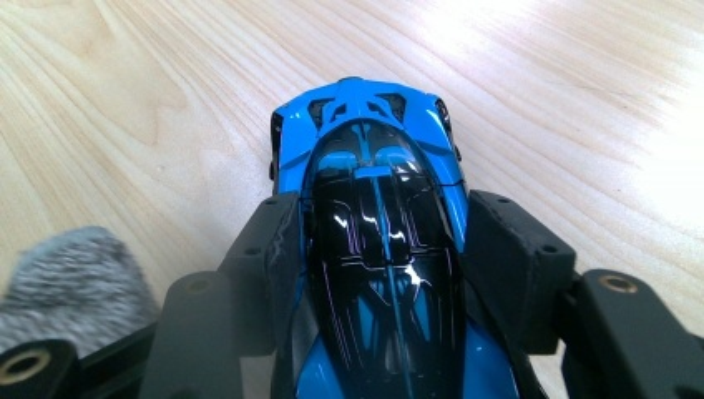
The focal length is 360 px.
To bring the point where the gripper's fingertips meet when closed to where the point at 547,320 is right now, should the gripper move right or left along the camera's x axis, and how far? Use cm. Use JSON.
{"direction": "right", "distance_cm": 2.9}

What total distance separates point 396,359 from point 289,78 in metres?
0.144

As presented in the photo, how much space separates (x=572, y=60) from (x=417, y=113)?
113 mm

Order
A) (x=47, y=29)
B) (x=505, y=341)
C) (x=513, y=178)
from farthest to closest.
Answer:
(x=47, y=29) > (x=513, y=178) > (x=505, y=341)

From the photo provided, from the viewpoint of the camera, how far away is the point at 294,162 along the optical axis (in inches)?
4.31

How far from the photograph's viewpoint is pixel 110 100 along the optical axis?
17.3 cm

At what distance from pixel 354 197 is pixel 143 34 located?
0.595 ft

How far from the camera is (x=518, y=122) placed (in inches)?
6.38

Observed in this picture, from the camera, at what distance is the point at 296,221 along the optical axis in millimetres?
88

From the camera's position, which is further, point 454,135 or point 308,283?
point 454,135

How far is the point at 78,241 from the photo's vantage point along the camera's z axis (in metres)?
0.084

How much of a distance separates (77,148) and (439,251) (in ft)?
0.536

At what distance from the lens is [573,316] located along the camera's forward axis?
63mm

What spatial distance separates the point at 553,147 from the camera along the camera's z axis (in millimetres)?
155

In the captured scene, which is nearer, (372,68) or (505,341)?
(505,341)

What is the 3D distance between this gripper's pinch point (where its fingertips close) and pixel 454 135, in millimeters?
69

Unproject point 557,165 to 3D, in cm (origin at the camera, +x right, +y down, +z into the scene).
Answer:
(8.6, -1.4, 15.0)

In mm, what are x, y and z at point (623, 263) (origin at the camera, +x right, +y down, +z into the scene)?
(98, 23, 129)

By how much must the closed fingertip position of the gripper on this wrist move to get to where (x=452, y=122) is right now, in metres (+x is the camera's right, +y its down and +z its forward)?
(0.037, -0.041, 0.050)

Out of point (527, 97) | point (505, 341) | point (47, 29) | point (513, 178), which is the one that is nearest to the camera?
point (505, 341)

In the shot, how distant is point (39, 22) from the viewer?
0.203m

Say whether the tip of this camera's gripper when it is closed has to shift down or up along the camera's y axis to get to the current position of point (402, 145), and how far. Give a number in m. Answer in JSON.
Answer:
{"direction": "up", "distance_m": 0.023}

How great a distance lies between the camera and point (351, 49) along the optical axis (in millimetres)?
188

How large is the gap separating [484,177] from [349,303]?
93 millimetres

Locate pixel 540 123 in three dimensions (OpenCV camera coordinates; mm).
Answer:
(85, -34, 162)

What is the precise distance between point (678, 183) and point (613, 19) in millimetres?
108

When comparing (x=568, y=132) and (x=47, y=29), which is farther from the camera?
(x=47, y=29)
